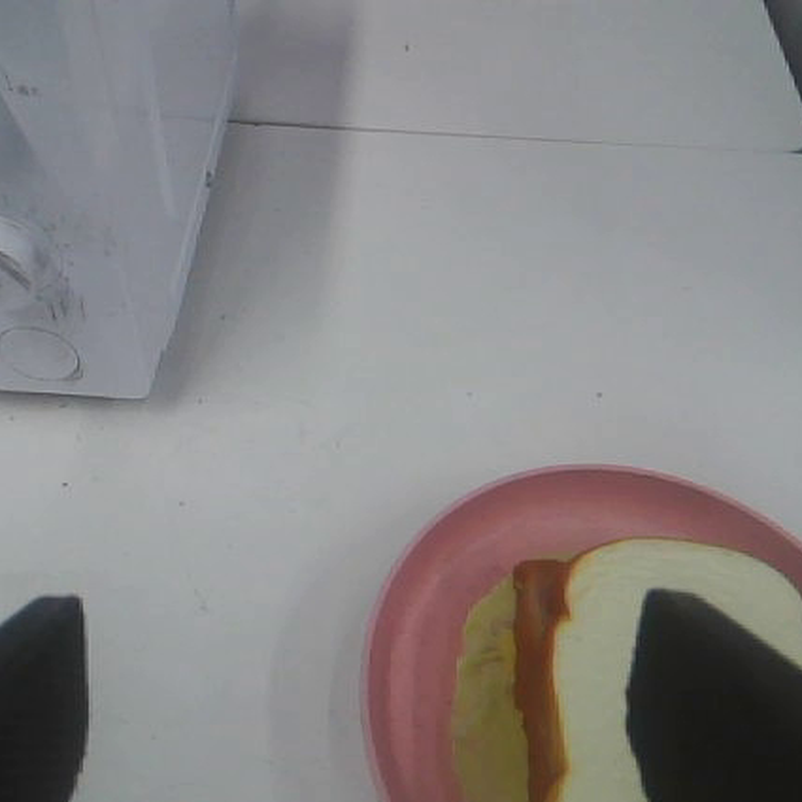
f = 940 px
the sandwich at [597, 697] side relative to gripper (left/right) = right
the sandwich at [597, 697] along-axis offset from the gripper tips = 6.6 in
